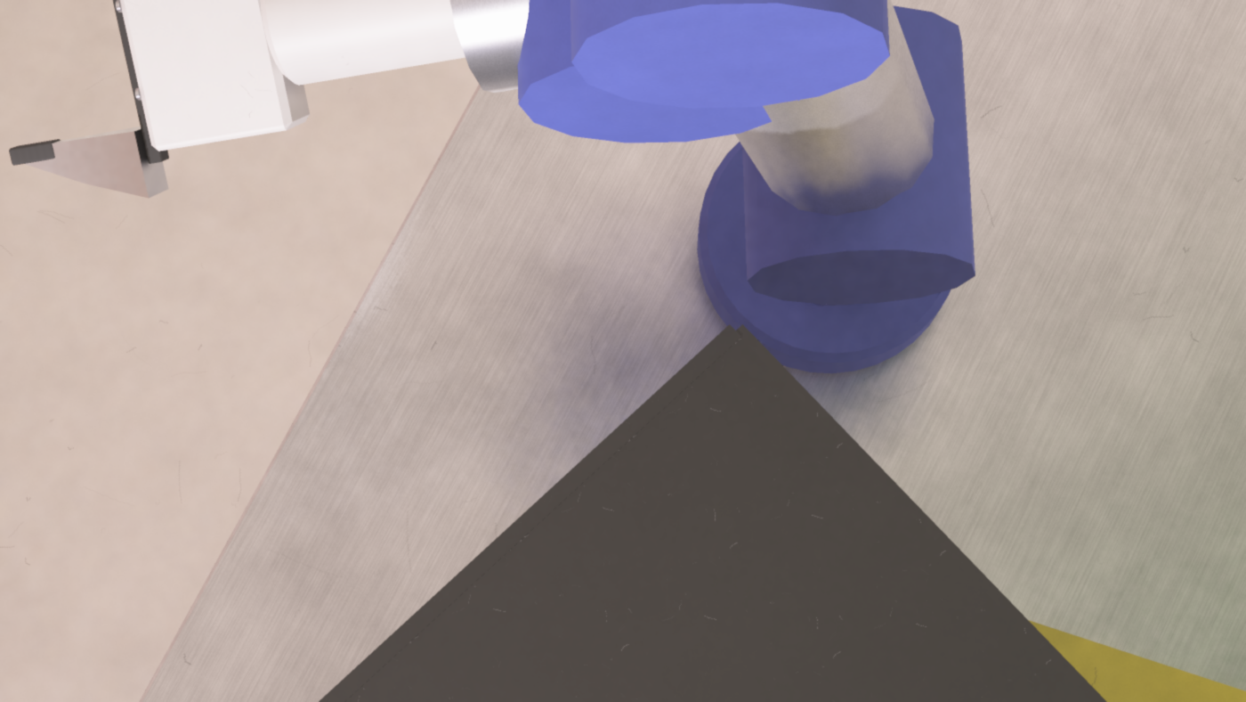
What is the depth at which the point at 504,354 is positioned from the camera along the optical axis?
3.947 feet

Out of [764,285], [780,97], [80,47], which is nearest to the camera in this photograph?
[780,97]

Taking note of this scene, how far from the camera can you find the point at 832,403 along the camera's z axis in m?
1.198

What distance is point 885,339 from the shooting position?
1.169m

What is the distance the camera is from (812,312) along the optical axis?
1.172 meters

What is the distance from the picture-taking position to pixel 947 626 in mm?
809

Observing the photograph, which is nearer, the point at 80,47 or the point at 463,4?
the point at 463,4

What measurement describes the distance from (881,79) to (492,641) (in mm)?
261

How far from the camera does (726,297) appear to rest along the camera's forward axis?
3.852 feet

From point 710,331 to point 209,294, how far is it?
73.3cm

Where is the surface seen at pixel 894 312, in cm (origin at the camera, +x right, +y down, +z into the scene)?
(13.7, -1.9, 117.2)

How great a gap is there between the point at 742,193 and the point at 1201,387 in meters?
0.257

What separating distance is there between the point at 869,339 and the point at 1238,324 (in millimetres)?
199

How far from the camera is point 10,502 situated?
180.2 cm

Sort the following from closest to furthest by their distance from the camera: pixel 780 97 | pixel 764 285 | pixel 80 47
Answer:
pixel 780 97
pixel 764 285
pixel 80 47

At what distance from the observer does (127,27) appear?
887 millimetres

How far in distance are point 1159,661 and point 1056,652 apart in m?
0.385

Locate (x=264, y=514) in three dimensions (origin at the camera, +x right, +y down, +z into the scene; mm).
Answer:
(-182, 83, 1186)

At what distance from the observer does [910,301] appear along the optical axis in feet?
3.849

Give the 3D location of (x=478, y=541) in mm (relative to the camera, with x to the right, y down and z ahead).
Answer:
(-73, 97, 1183)

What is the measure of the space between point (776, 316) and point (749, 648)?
0.384 metres
